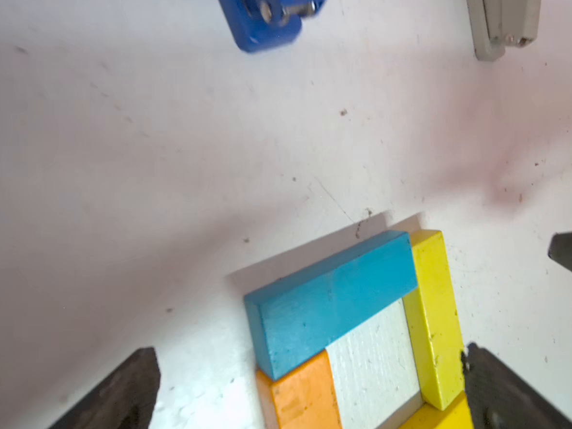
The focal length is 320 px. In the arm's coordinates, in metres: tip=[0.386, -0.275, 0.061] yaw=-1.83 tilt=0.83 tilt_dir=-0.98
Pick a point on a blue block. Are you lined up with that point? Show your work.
Blue block: at (304, 310)
Spot straight below the gripper: (258, 337)
Gap right in the image ≈ 0.019 m
Gap up in the image ≈ 0.007 m
Image right, in the arm's axes = (cos(yaw), sin(yaw)) = (cos(-1.83), sin(-1.83)) = (-0.256, -0.967)
Image up, in the arm's axes = (-sin(yaw), cos(yaw)) = (0.967, -0.256)
Move = gap right × image right + gap up × image up = 0.019 × (-0.256, -0.967) + 0.007 × (0.967, -0.256) = (0.002, -0.020) m
New position = tip + move = (0.386, -0.275) + (0.002, -0.020) = (0.388, -0.295) m
Length of the move = √(0.002² + (-0.020)²) = 0.02010 m
Lined up (within 0.02 m)? 0.02010 ≥ 0.02, so no
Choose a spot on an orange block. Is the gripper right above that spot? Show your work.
Orange block: at (298, 399)
Spot straight below the gripper: (258, 337)
Gap right in the image ≈ 0.018 m
Gap up in the image ≈ -0.024 m
Image right, in the arm's axes = (cos(yaw), sin(yaw)) = (cos(-1.83), sin(-1.83)) = (-0.256, -0.967)
Image up, in the arm's axes = (-sin(yaw), cos(yaw)) = (0.967, -0.256)
Move = gap right × image right + gap up × image up = 0.018 × (-0.256, -0.967) + (-0.024) × (0.967, -0.256) = (-0.028, -0.011) m
New position = tip + move = (0.386, -0.275) + (-0.028, -0.011) = (0.358, -0.286) m
Length of the move = √((-0.028)² + (-0.011)²) = 0.030 m
Lined up (within 0.02 m)? 0.030 ≥ 0.02, so no
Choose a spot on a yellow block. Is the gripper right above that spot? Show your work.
Yellow block: at (430, 308)
Spot straight below the gripper: (258, 337)
Gap right in the image ≈ 0.101 m
Gap up in the image ≈ -0.002 m
Image right, in the arm's axes = (cos(yaw), sin(yaw)) = (cos(-1.83), sin(-1.83)) = (-0.256, -0.967)
Image up, in the arm's axes = (-sin(yaw), cos(yaw)) = (0.967, -0.256)
Move = gap right × image right + gap up × image up = 0.101 × (-0.256, -0.967) + (-0.002) × (0.967, -0.256) = (-0.028, -0.097) m
New position = tip + move = (0.386, -0.275) + (-0.028, -0.097) = (0.358, -0.372) m
Length of the move = √((-0.028)² + (-0.097)²) = 0.101 m
Lined up (within 0.02 m)? 0.101 ≥ 0.02, so no
